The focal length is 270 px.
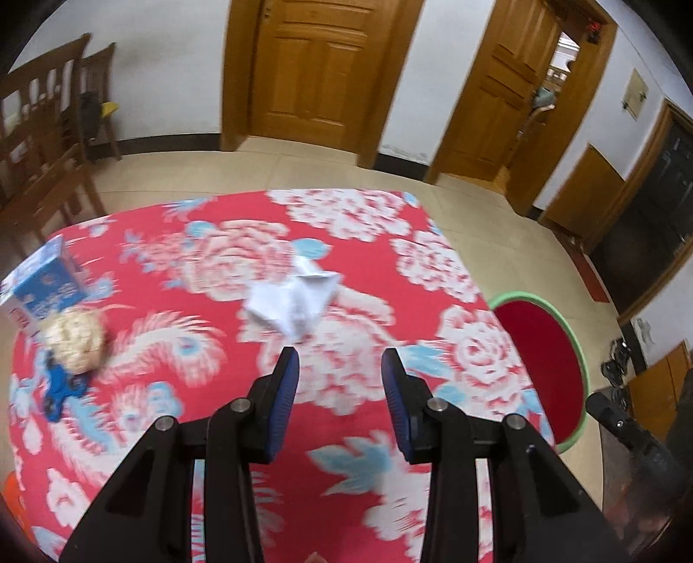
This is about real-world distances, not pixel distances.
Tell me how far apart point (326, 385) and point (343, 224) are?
0.191 meters

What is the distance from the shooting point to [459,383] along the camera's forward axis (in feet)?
0.696

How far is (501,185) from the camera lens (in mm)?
2060

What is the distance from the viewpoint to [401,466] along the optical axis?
0.162 m

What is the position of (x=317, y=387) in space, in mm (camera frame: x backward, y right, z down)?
(-191, -20, 76)

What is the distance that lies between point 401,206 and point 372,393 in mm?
266

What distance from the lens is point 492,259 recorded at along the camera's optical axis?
128.6cm

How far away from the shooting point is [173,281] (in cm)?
21.7

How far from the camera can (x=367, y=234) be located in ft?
1.014

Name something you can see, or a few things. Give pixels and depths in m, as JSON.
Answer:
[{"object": "shared floral table", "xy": [182, 269], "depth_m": 0.228}]

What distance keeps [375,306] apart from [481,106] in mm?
1969

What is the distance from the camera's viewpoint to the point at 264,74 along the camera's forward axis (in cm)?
125.3

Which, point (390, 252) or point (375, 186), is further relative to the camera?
point (375, 186)

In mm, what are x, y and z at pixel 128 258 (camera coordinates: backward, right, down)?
(-219, -233, -30)

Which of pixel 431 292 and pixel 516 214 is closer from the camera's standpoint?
pixel 431 292

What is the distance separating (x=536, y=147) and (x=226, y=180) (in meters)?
2.254

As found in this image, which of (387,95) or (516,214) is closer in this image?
(387,95)

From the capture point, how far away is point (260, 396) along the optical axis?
0.083m
